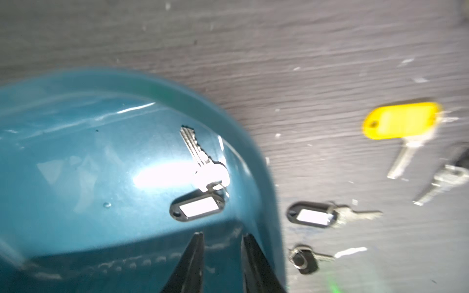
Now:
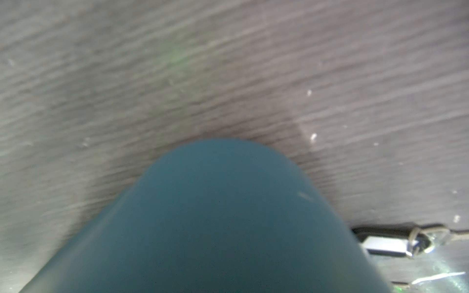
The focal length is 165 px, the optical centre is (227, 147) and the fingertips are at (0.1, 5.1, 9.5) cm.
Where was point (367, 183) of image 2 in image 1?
[305, 169]
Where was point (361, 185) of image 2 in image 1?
[302, 170]
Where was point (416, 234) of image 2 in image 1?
[331, 210]
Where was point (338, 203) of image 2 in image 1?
[289, 182]
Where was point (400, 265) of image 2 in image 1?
[327, 239]
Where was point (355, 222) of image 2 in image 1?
[298, 198]
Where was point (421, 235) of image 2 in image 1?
[334, 211]
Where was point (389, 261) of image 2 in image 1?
[321, 234]
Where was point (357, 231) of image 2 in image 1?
[297, 204]
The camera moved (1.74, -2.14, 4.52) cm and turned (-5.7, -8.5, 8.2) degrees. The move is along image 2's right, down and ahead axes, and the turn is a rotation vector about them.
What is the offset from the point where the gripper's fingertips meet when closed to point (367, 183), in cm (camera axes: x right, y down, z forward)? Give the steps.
Match in image 1: (305, 169)
Lens distortion: small
Corrected for the turn = (305, 169) rotated by (5.7, 8.5, -8.2) degrees = (338, 140)
Parallax in y = 140 - 183 = -43 px
Pixels from centre = 140 - 147 = -7 px
Depth = (focal length * move down - pixels from centre * move ahead) / parallax = (165 * (-2.14) - (-7) * 4.52) / (-43) = (-353.1 - (-31.64)) / (-43) = -321.46 / (-43) = 7.5 cm
Right of the camera = (x - centre x) * depth / focal length = (367 - 227) * 7.5 / 165 = 6.4 cm
Down from the camera = (y - centre y) * depth / focal length = (183 - 147) * 7.5 / 165 = 1.6 cm
Offset = (right, down, depth) - fingertips = (6.4, 1.6, 7.5) - (0.1, 5.1, 9.5) = (6.3, -3.5, -2.0) cm
Between the fingers? no
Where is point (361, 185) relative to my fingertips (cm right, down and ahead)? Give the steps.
Match in image 1: (302, 170)
Lens distortion: small
Corrected for the turn = (302, 170) rotated by (5.7, 8.5, -8.2) degrees = (335, 141)
Parallax in y = 141 - 185 = -44 px
Pixels from centre = 141 - 147 = -6 px
Depth = (focal length * move down - pixels from centre * move ahead) / parallax = (165 * (-2.14) - (-6) * 4.52) / (-44) = (-353.1 - (-27.12)) / (-44) = -325.98 / (-44) = 7.4 cm
Right of the camera = (x - centre x) * depth / focal length = (361 - 227) * 7.4 / 165 = 6.0 cm
Down from the camera = (y - centre y) * depth / focal length = (185 - 147) * 7.4 / 165 = 1.7 cm
Offset = (right, down, depth) - fingertips = (6.0, 1.7, 7.4) - (0.1, 5.1, 9.5) = (5.9, -3.4, -2.1) cm
Between the fingers? no
